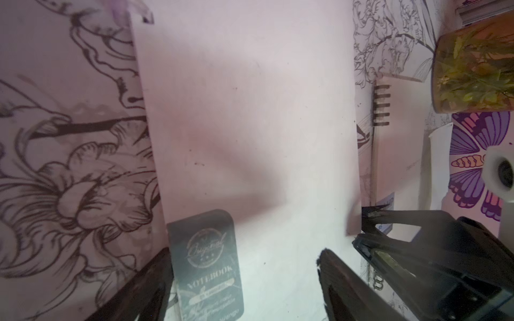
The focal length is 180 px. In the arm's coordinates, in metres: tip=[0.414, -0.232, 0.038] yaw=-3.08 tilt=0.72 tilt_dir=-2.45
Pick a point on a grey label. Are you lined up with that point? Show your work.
Grey label: at (205, 264)
Going straight down, the gripper lands at: (232, 244)
Gap right in the image ≈ -0.017 m
Gap up in the image ≈ -0.006 m
Image right, in the arm's axes = (cos(yaw), sin(yaw)) = (cos(-3.08), sin(-3.08)) = (-0.998, -0.062)
Image up, in the arm's axes = (-sin(yaw), cos(yaw)) = (0.062, -0.998)
Move = gap right × image right + gap up × image up = -0.017 × (-0.998, -0.062) + (-0.006) × (0.062, -0.998) = (0.017, 0.007) m
Goal = tip + move = (0.414, -0.232) + (0.017, 0.007) = (0.431, -0.225) m
Length of the move = √(0.017² + 0.007²) = 0.018 m
Lined up (within 0.02 m)? 0.018 < 0.02, so yes
